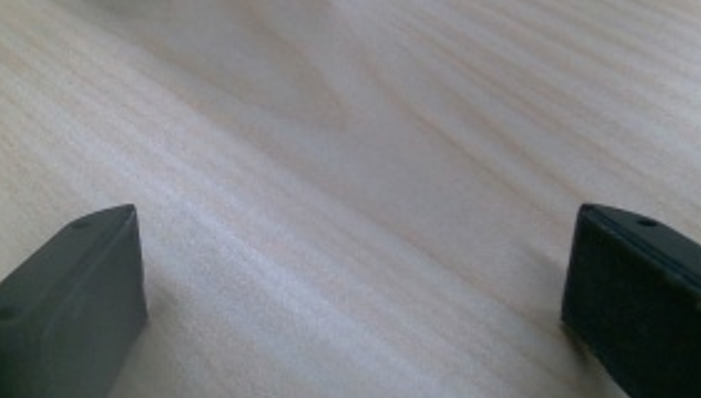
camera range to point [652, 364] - 0.076 m
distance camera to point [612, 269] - 0.082 m
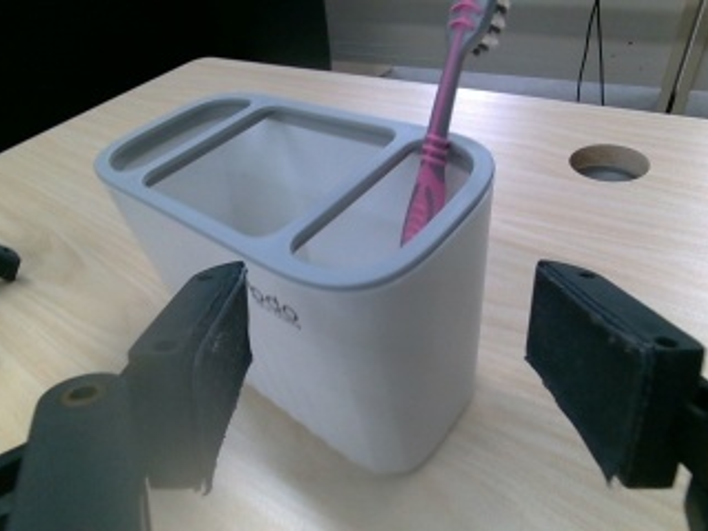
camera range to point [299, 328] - 0.139 m
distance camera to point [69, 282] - 0.320 m
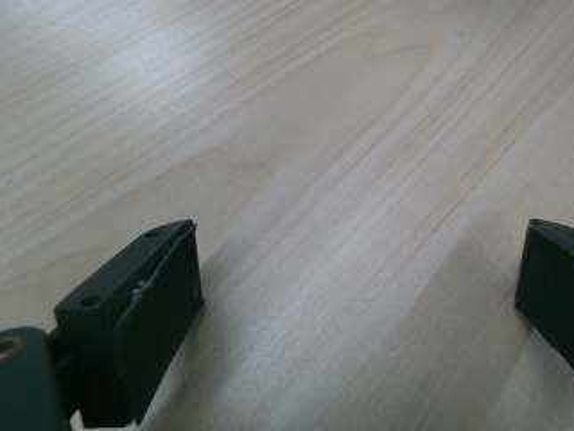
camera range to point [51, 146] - 0.132 m
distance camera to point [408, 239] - 0.109 m
